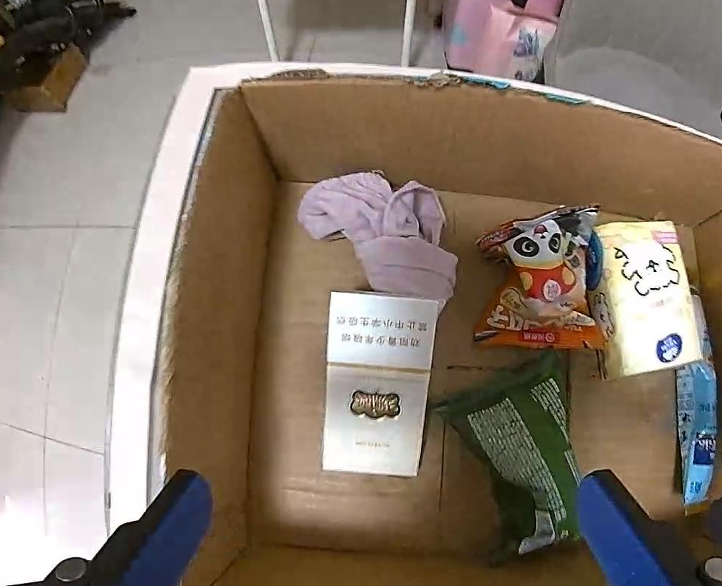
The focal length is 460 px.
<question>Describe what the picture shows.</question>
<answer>A gripper is held over an open cardboard box containing a crumpled cloth, a white cigarette-style pack and several colourful packets, with a tiled floor outside.</answer>
<question>Distance between the yellow tissue pack near (648,297) and the blue tube pack near (696,415) please
[centimeters] Digits only.</question>
<answer>9.9</answer>
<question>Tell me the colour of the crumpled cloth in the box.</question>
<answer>The crumpled cloth is a pale pinkish purple.</answer>
<question>distance the open cardboard box near (219,312) and the lilac cloth near (382,230)
[centimeters] Digits only.</question>
<answer>10.0</answer>
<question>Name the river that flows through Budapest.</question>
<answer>The Danube</answer>
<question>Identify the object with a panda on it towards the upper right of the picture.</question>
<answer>It is a small snack packet.</answer>
